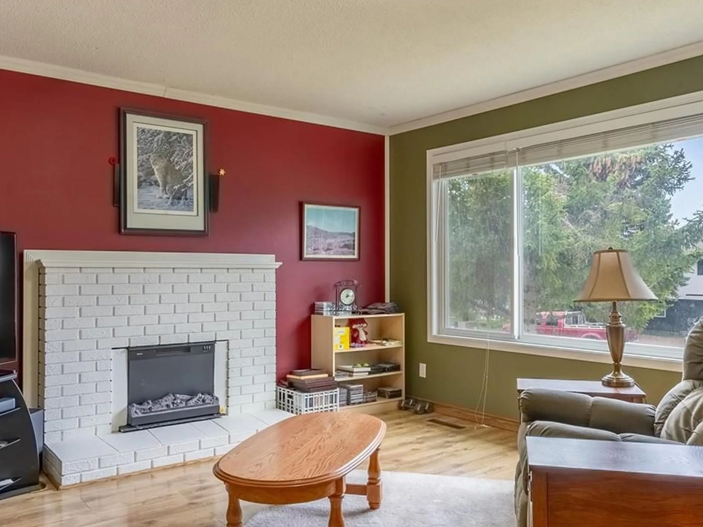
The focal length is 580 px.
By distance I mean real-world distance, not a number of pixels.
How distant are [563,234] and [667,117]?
0.97 metres

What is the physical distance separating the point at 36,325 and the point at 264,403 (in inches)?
66.2

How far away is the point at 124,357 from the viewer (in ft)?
12.4

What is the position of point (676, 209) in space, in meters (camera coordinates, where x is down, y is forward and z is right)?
(-0.33, 3.56, 1.94)

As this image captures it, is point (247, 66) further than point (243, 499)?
Yes

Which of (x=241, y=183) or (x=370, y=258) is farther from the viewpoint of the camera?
(x=370, y=258)

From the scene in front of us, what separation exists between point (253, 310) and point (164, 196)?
3.46 feet

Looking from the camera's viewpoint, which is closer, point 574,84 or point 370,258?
point 574,84

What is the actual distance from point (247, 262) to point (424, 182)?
173cm

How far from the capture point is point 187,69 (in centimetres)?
370

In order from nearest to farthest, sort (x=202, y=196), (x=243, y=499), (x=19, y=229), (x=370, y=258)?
(x=243, y=499)
(x=19, y=229)
(x=202, y=196)
(x=370, y=258)

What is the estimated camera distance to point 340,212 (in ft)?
16.6

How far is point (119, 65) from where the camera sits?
11.8 ft

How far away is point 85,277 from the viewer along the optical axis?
3606mm

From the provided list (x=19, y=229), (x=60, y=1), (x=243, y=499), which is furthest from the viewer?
(x=19, y=229)

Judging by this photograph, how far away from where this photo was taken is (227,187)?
4396 mm

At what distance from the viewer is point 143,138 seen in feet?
13.1

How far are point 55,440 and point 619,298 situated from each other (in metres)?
3.27

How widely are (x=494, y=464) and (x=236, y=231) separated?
2.44m

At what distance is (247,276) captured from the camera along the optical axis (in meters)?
4.34

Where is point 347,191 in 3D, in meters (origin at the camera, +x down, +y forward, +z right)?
(-0.64, 5.12, -0.04)

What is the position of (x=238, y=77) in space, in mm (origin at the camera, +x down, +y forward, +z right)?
(-1250, 3866, -764)

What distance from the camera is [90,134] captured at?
3.79 meters
